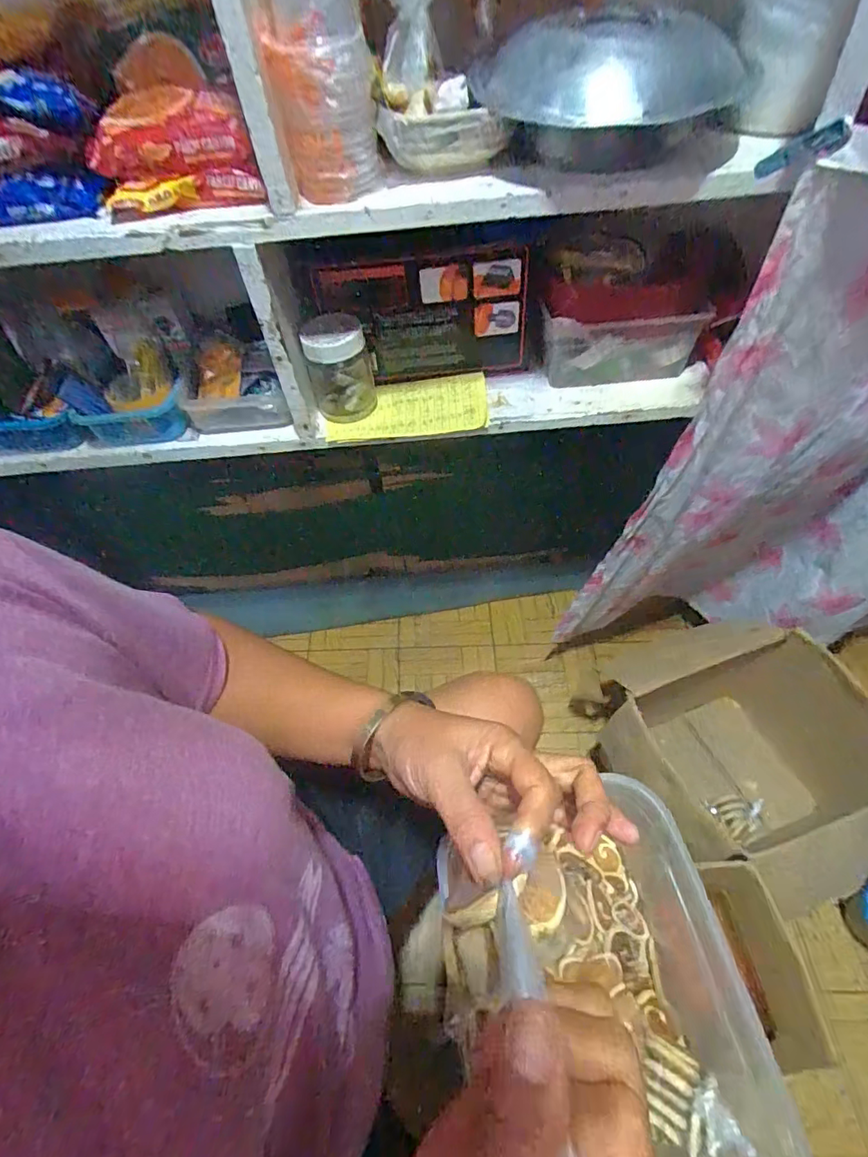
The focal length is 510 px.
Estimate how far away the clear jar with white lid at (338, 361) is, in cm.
62.5
